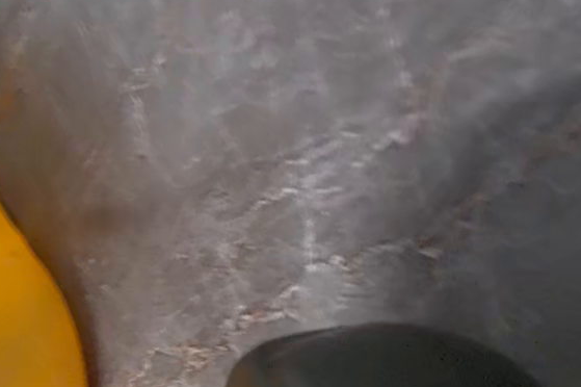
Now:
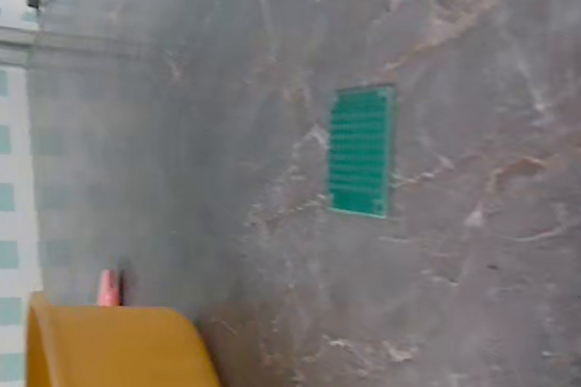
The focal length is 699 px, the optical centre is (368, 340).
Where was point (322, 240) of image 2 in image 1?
out of view
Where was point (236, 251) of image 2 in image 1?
out of view
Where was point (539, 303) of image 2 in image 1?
out of view
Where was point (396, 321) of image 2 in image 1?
out of view
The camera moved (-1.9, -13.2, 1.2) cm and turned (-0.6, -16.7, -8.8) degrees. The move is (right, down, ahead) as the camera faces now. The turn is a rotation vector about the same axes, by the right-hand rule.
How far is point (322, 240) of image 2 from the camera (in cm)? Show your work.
Match in image 1: out of view, so can't triangulate
Depth by eye ≈ 21.1 cm
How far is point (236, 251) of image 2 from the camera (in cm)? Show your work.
Match in image 1: out of view, so can't triangulate
Depth by eye ≈ 27.1 cm
